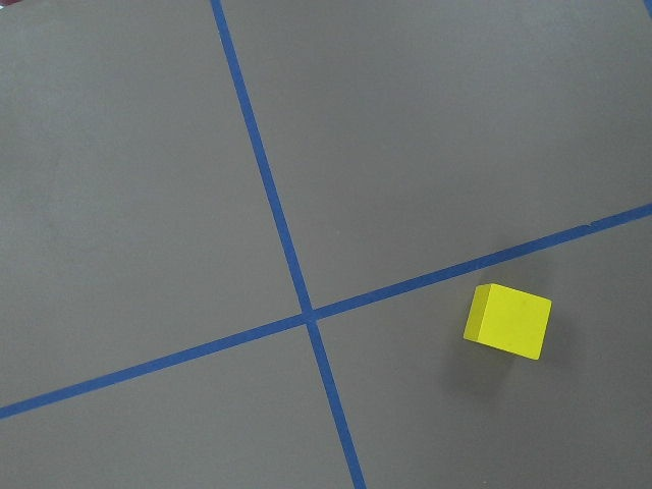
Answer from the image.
So how far away from us is the spot at (147, 158) in this picture (centimeters)? Digits only.
=> 45.9
How long would a straight line from the spot at (540, 36) to the spot at (427, 104) be (centimeters)? Digits only.
=> 12.8
Tell me the distance between the camera and the spot at (304, 163). [centimeters] Digits only.
=> 44.9
distance camera the spot at (425, 124)
[centimeters] Digits only.
=> 44.7
What's the range from the camera to the spot at (427, 104) (centimeters)? Digits only.
=> 44.9
For this image, determine the depth of the spot at (273, 58). [centimeters] Digits only.
=> 46.5
